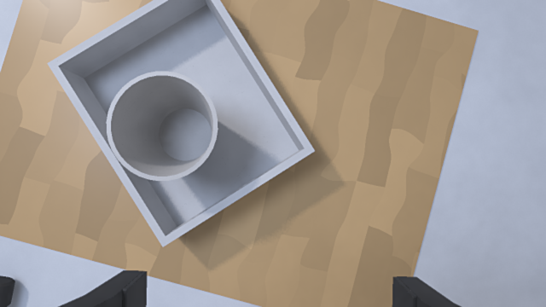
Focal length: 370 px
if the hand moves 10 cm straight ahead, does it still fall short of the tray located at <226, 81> yes
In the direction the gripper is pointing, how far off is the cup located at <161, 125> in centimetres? 19.1 cm
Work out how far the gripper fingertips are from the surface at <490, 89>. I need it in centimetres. 31.8 cm
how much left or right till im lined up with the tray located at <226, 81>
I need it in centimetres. left by 4.1 cm
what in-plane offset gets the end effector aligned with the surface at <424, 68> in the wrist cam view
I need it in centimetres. right by 14.4 cm, then up by 13.4 cm
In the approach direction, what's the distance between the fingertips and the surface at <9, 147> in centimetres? 19.2 cm
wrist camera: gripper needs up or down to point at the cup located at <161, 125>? up
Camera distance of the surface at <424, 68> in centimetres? 34.5 cm
